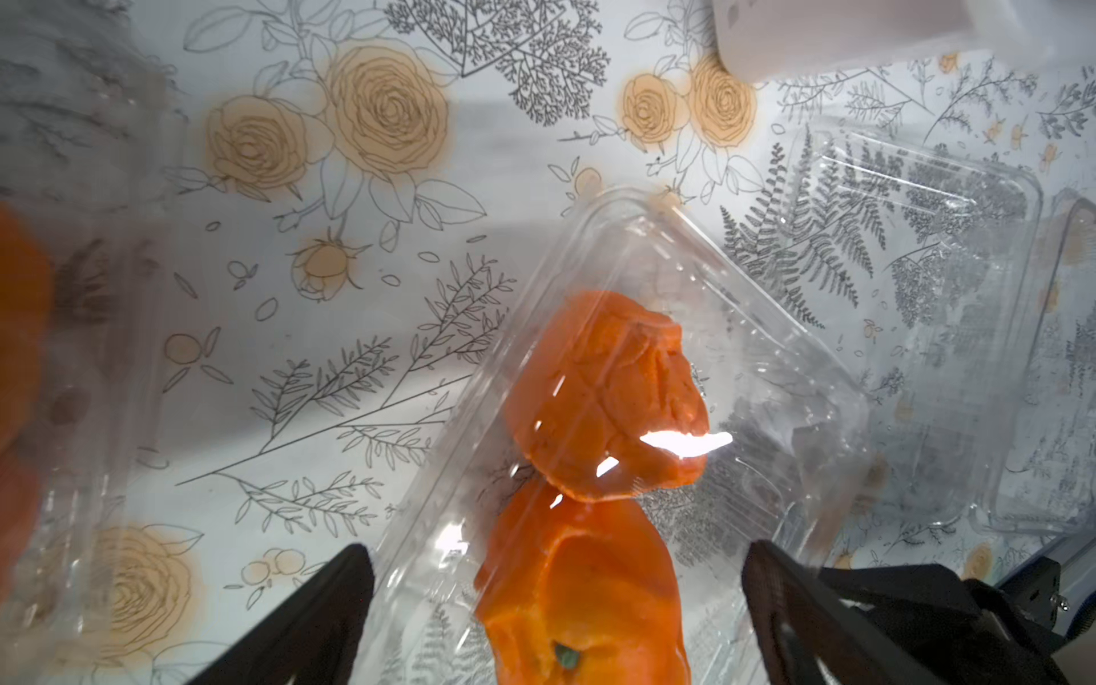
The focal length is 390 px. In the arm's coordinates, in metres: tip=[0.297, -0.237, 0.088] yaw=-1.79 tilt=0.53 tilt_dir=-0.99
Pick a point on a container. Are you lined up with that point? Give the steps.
Container: pixel (778, 483)
Where the gripper would land: (491, 454)
Gap right in the image ~ 0.164 m
Gap up in the image ~ -0.039 m
Image right, in the arm's axes = (cos(yaw), sin(yaw)) = (cos(-1.79), sin(-1.79)) = (-0.217, -0.976)
Image up, in the arm's axes = (-sin(yaw), cos(yaw)) = (0.976, -0.217)
Move = gap right * image right + gap up * image up = 0.164 * (-0.217, -0.976) + (-0.039) * (0.976, -0.217) = (-0.074, -0.152) m
Goal = tip + move = (0.297, -0.237) + (-0.074, -0.152) = (0.223, -0.389) m
Length of the move = sqrt((-0.074)**2 + (-0.152)**2) = 0.169 m
Lined up (within 0.02 m)? 0.169 >= 0.02, so no
